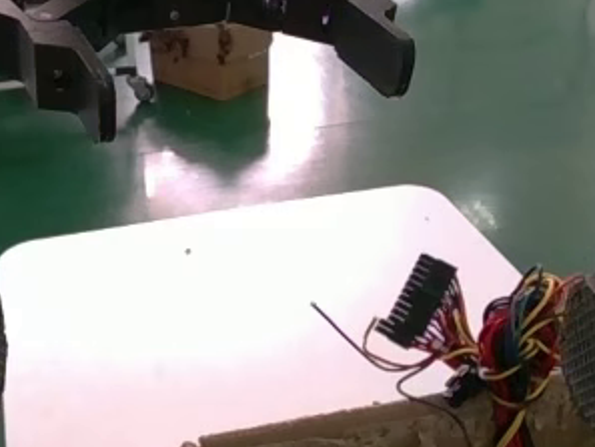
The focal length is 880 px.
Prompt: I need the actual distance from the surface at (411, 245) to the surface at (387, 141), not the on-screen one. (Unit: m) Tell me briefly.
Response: Around 1.90 metres.

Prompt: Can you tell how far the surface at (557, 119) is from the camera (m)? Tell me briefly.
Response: Maybe 3.07 metres.

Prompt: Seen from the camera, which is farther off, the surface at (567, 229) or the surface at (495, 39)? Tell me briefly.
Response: My answer is the surface at (495, 39).

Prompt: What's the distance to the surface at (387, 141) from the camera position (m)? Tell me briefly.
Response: Roughly 2.90 metres from the viewpoint.

